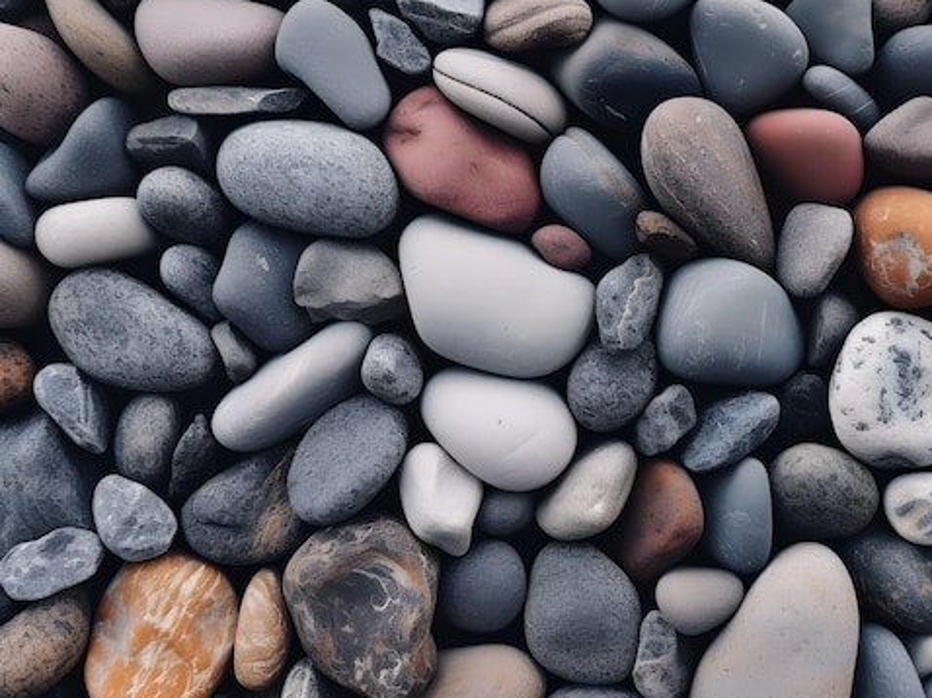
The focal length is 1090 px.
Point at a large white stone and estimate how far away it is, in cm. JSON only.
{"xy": [492, 299], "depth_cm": 31.1}
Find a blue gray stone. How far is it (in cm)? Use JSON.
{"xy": [129, 334], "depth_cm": 31.6}
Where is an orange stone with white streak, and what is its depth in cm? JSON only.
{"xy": [160, 642], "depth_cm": 32.0}
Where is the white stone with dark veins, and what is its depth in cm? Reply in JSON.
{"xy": [913, 390], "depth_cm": 31.5}
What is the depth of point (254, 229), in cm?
31.8
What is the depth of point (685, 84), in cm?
31.6
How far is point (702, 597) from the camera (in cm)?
31.4
